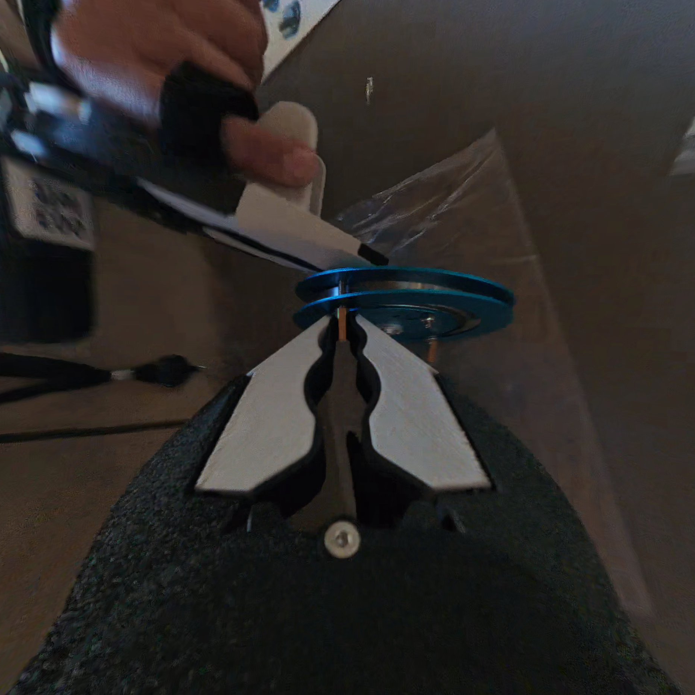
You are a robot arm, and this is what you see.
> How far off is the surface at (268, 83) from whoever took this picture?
0.314 metres
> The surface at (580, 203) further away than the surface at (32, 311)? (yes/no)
Yes
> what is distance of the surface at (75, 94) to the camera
0.113 metres
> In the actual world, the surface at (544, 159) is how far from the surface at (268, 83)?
0.285 metres
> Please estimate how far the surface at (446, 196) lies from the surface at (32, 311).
0.255 metres
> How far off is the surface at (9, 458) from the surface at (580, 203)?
0.381 metres
